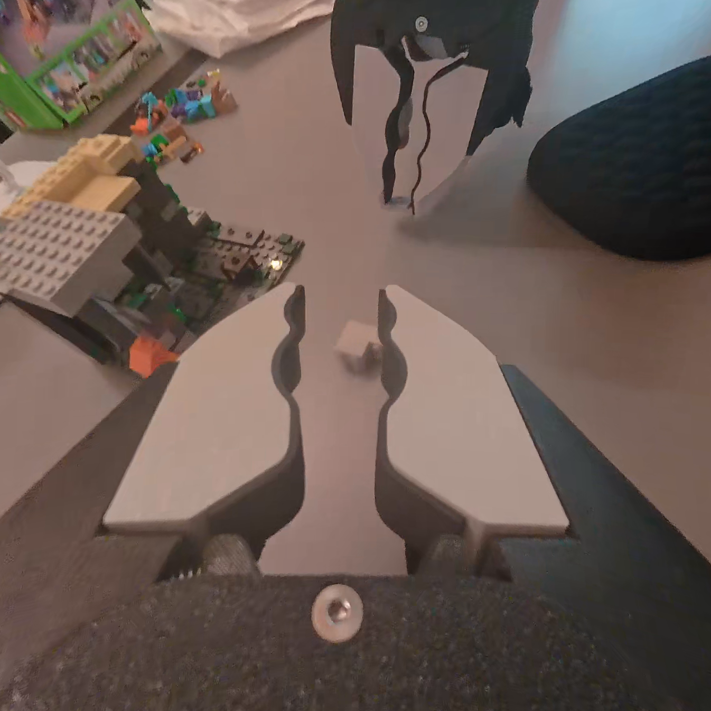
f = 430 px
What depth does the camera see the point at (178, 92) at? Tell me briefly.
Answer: I'd say 41.1 cm.
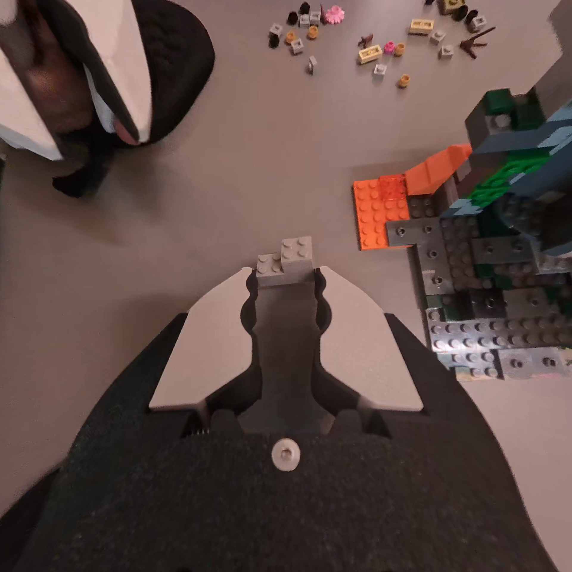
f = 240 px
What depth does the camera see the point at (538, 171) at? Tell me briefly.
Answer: I'd say 12.0 cm.
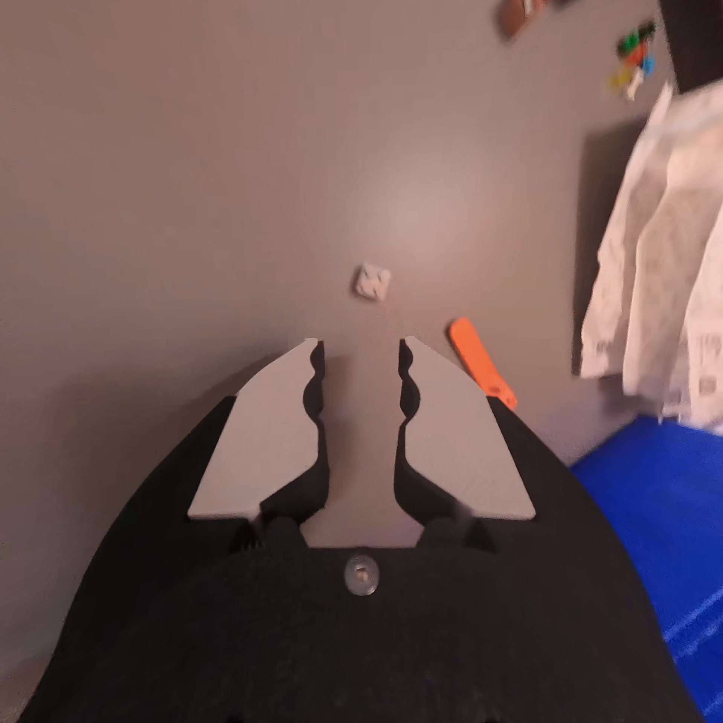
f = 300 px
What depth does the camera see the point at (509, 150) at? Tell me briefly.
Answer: I'd say 18.1 cm.
